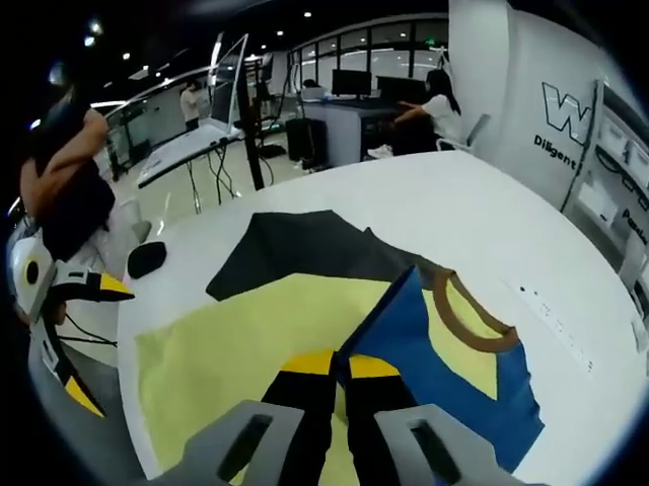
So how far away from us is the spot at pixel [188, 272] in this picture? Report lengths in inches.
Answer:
10.6 inches.
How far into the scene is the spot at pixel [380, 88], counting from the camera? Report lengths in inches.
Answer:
105.3 inches.
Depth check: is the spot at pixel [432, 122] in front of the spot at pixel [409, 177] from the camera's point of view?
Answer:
No.
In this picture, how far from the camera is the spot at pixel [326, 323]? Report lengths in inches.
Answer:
8.7 inches.
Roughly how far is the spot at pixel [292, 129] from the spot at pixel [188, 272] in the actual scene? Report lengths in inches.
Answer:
93.3 inches.
